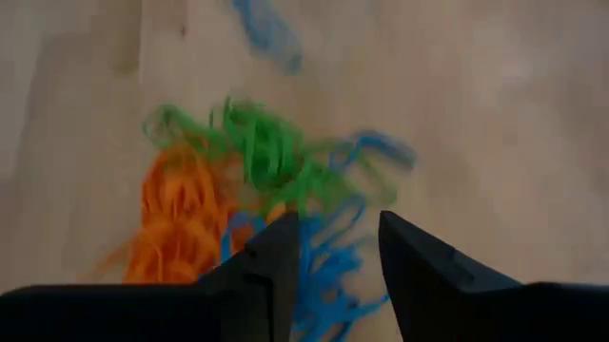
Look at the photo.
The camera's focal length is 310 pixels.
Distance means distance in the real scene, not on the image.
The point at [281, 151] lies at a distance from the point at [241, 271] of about 15.9 centimetres.
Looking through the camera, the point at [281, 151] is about 22.0 centimetres away.
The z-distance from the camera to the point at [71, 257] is 20.4 centimetres.
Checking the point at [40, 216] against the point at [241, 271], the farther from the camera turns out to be the point at [40, 216].
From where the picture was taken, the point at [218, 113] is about 25.1 centimetres away.
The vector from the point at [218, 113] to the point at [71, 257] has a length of 14.3 centimetres.
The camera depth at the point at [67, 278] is 19.9 centimetres.
